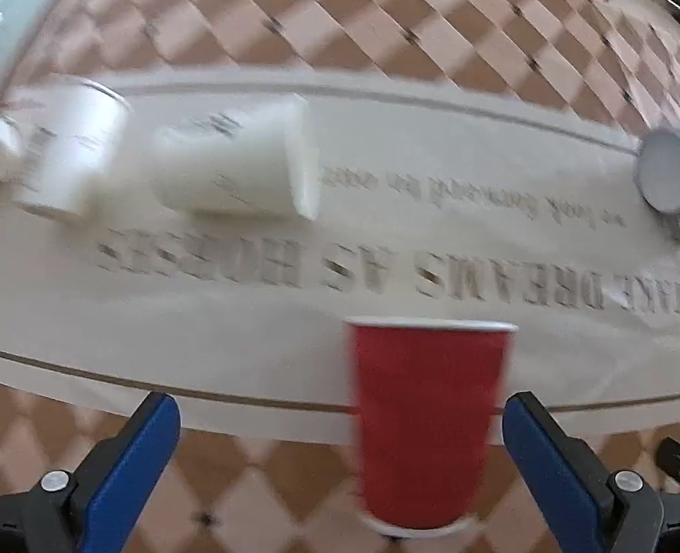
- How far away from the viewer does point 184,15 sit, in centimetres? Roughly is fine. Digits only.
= 31
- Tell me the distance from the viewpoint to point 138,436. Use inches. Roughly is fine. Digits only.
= 3
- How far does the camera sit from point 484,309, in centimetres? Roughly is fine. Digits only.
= 26
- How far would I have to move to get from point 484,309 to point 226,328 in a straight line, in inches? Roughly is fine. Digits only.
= 7
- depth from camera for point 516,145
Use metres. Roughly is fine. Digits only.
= 0.29
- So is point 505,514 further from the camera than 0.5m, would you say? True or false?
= False
